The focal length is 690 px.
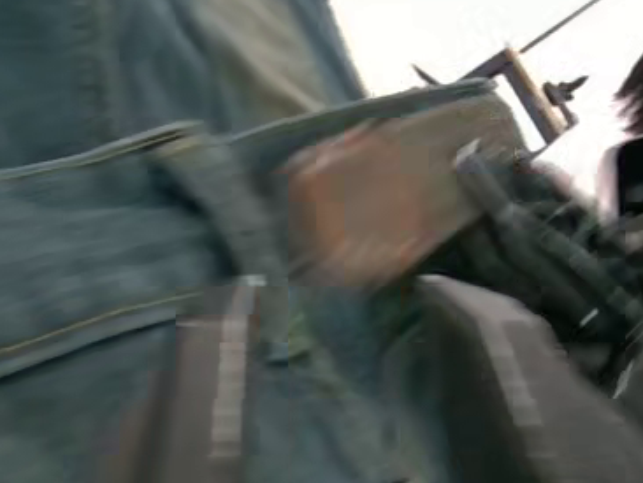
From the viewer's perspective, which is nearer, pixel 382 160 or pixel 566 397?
pixel 566 397

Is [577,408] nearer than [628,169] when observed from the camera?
Yes

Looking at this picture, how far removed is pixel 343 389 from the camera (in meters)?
0.165

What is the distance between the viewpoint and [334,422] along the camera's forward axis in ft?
0.513

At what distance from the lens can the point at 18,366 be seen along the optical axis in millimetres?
117

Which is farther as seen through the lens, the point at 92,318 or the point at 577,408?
the point at 92,318

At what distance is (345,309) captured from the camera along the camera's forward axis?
0.182 meters

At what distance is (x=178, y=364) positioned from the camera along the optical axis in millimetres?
75

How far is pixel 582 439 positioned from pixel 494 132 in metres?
0.155

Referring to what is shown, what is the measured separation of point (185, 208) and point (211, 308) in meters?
0.082

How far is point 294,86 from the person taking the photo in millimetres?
332

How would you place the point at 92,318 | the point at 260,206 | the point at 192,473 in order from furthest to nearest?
1. the point at 260,206
2. the point at 92,318
3. the point at 192,473

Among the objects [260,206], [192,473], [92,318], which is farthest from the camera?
[260,206]

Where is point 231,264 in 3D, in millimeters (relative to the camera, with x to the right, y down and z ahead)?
(-22, 5, 164)

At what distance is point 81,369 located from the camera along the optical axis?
0.413ft

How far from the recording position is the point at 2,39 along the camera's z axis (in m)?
0.166

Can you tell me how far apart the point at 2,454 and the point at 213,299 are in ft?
0.153

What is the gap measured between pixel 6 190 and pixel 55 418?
0.051 metres

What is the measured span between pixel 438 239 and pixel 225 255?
58 millimetres

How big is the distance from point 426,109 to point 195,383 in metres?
0.147

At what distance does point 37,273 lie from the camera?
5.21 inches

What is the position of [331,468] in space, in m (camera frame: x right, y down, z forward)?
(0.002, 0.049, 0.147)

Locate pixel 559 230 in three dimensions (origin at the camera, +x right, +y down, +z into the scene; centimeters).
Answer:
(6.5, -0.3, 19.3)
